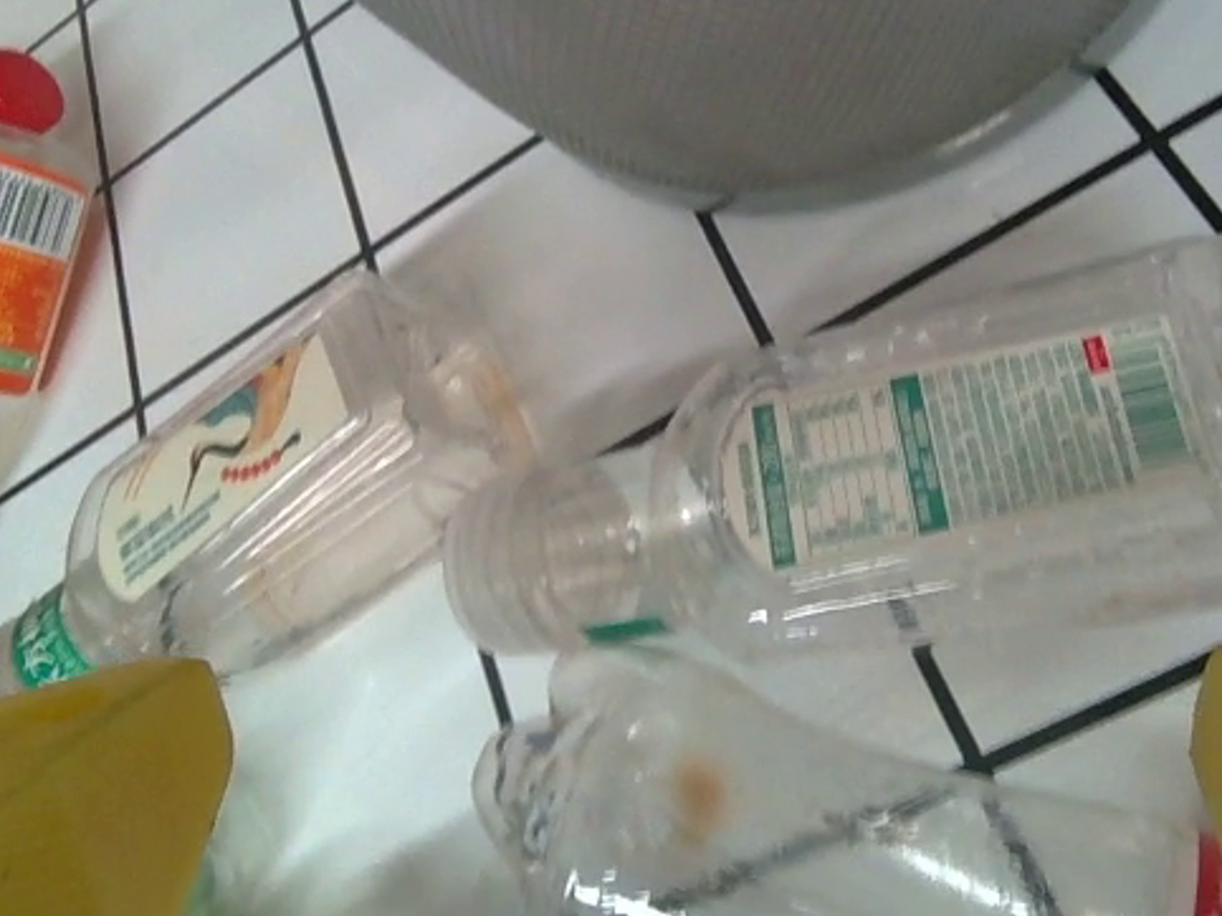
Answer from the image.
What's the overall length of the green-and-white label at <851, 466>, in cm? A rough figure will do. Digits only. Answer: 8
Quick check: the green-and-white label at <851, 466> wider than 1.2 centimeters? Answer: Yes.
